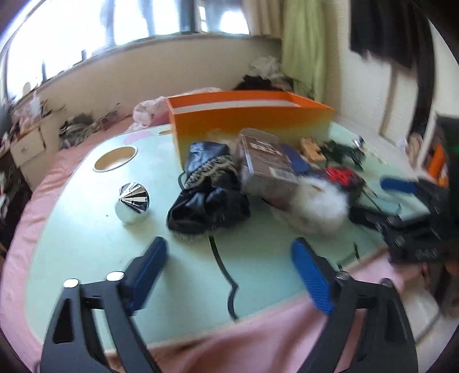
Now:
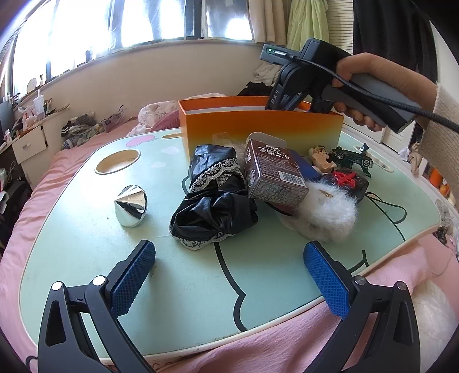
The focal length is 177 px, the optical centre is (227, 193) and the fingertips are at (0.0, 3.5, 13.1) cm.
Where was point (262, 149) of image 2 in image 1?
[254, 145]
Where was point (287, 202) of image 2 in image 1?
[279, 197]
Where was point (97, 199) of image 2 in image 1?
[97, 197]
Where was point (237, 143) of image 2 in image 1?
[230, 138]
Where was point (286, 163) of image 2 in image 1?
[277, 160]
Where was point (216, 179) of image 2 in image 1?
[209, 176]
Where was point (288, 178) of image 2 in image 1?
[279, 174]
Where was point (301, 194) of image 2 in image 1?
[292, 190]
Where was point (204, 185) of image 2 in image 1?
[198, 182]
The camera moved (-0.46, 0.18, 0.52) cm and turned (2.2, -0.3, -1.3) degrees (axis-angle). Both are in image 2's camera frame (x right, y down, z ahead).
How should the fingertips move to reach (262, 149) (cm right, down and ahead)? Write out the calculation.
Same point in image 1: (254, 145)
Lens distortion: small
Corrected for the turn = (254, 145) rotated by (-2.2, 0.3, 1.3) degrees = (256, 153)
Shift in x = 256 - 262 = -6 px, too small to triangulate
Depth by eye ≈ 13.4 cm
Right of the camera = (x - centre x) × depth / focal length = (262 - 227) × 13.4 / 177 = 2.6 cm
Down from the camera = (y - centre y) × depth / focal length = (149 - 193) × 13.4 / 177 = -3.3 cm
Offset = (right, down, depth) - fingertips = (2.6, -3.3, 13.4) - (0.0, 3.5, 13.1) = (2.6, -6.8, 0.3) cm
Between the fingers? no
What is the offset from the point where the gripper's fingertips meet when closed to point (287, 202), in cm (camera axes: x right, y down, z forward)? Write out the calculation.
Same point in image 1: (279, 197)
Lens distortion: small
Corrected for the turn = (279, 197) rotated by (-2.2, 0.3, 1.3) degrees = (280, 205)
Shift in x = 280 - 287 = -7 px, too small to triangulate
Depth by eye ≈ 12.0 cm
Right of the camera ≈ 4.2 cm
Down from the camera ≈ 0.7 cm
Offset = (right, down, depth) - fingertips = (4.2, 0.7, 12.0) - (0.0, 3.5, 13.1) = (4.2, -2.8, -1.1) cm
Between the fingers? no
